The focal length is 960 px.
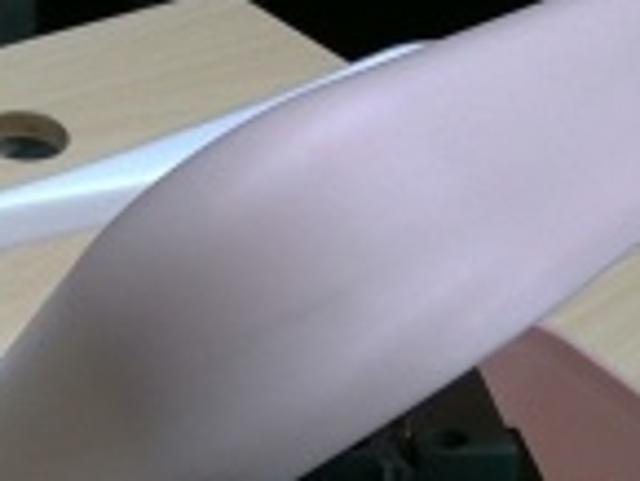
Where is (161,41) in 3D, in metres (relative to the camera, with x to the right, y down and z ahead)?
(-0.108, -0.133, 0.657)

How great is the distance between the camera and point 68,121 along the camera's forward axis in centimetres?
56.1

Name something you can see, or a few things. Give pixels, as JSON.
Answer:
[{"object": "lid", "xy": [448, 214]}]

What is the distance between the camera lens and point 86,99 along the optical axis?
0.582 meters

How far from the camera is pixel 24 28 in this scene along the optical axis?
6.115 feet

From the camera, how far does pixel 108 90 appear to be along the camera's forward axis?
0.596 metres

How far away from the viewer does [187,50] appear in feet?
2.160

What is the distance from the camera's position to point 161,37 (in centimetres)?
66.4

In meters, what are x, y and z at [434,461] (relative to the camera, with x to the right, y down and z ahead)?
(0.010, 0.019, 0.080)

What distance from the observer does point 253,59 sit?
66.8 cm

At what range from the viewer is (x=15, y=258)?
0.460m

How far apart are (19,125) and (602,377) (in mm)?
383
